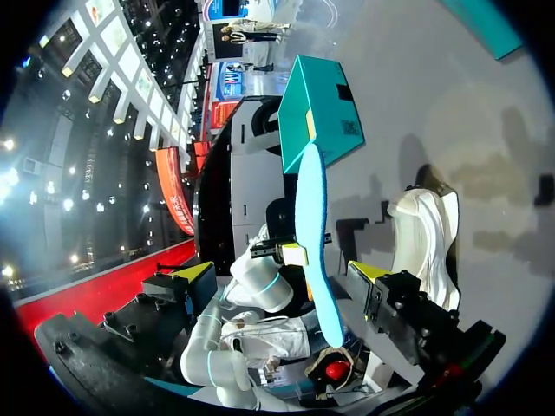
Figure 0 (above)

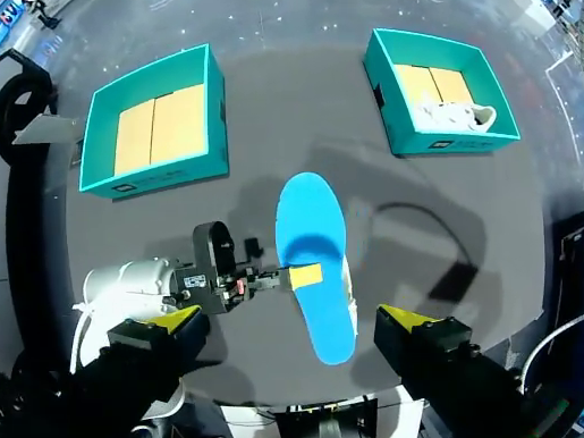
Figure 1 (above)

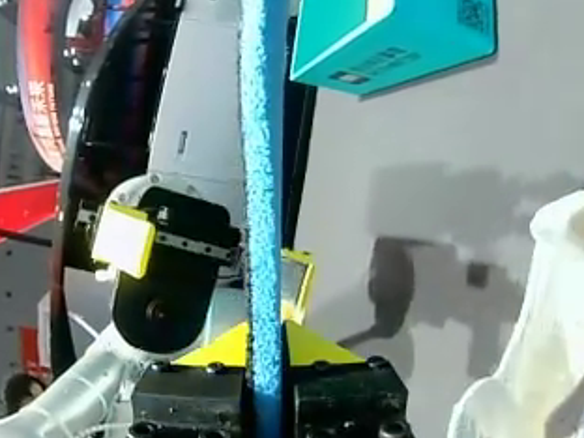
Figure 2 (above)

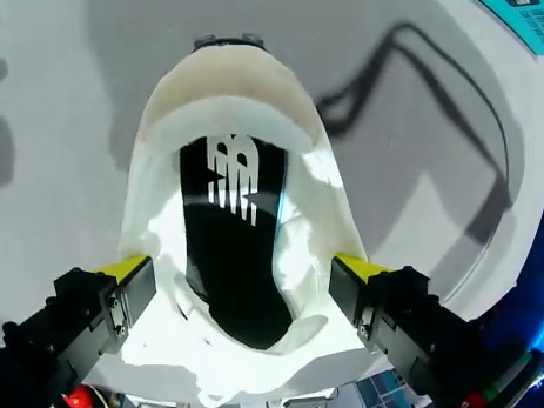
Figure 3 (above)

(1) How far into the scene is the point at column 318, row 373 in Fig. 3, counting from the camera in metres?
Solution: 0.31
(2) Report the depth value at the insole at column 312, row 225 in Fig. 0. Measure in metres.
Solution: 0.19
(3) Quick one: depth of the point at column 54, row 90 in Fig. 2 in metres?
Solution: 5.57
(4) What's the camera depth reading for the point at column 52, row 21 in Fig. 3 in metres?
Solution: 0.10
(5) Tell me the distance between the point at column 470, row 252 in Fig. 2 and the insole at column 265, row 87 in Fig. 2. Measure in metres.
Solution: 0.39
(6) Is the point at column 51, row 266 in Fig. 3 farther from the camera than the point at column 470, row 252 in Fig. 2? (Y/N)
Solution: N.
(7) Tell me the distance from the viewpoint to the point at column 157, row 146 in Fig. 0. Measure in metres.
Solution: 5.99
